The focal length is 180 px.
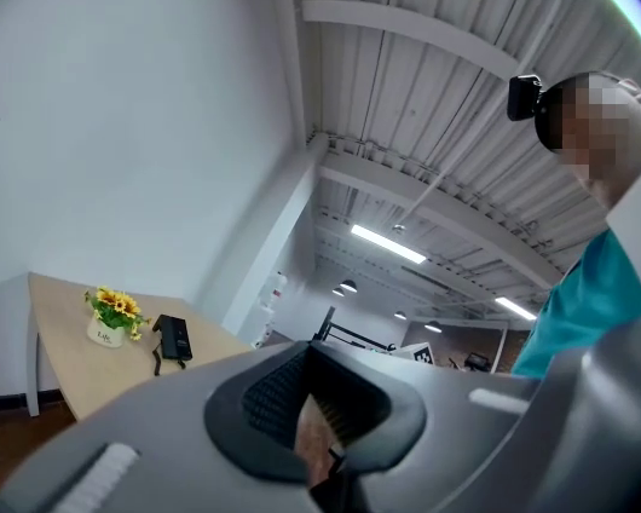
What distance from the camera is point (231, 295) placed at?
1.29 metres

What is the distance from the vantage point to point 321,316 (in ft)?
15.35

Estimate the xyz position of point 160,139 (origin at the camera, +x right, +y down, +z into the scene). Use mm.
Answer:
(-601, -454, 471)

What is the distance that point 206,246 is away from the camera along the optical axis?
104.0cm

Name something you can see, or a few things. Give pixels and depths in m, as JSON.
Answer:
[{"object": "phone", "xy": [175, 336], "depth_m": 0.496}]

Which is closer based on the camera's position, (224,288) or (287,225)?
(224,288)

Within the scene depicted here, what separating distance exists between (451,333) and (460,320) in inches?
22.40

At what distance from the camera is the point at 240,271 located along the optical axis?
1344mm

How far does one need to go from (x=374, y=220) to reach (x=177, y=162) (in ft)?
9.27

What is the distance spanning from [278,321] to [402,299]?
11.343 ft

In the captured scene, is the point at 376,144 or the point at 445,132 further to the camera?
the point at 376,144

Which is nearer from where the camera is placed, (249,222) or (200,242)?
(200,242)

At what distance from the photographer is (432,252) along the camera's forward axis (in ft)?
9.81

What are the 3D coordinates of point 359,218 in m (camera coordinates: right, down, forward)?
(0.683, -0.656, 3.106)

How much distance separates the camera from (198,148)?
657mm

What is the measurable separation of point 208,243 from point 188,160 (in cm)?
56.1

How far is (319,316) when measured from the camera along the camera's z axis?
15.328 ft

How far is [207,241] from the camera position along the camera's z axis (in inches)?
40.44
